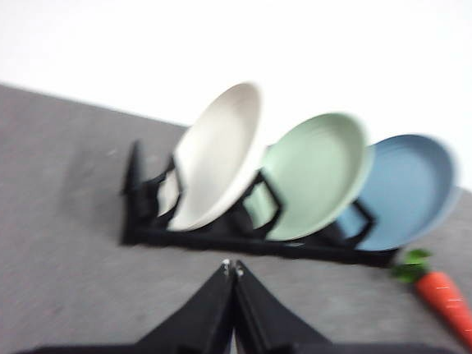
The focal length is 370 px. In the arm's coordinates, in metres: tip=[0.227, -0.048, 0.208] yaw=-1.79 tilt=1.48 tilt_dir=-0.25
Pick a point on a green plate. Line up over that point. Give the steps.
Green plate: at (317, 167)
Spot straight below the gripper: below the picture
Gap right in the picture ≈ 0.151 m
Gap up in the picture ≈ 0.388 m
Picture right, in the arm's axes = (cos(yaw), sin(yaw)) = (cos(-1.79), sin(-1.79)) = (-0.217, -0.976)
Picture up, in the arm's axes = (-sin(yaw), cos(yaw)) = (0.976, -0.217)
Move = gap right × picture right + gap up × picture up = 0.151 × (-0.217, -0.976) + 0.388 × (0.976, -0.217) = (0.346, -0.232) m
New position = tip + move = (0.227, -0.048) + (0.346, -0.232) = (0.573, -0.280) m
Length of the move = √(0.346² + (-0.232)²) = 0.417 m
Lined up before moving (within 0.02 m)? 0.417 ≥ 0.02, so no
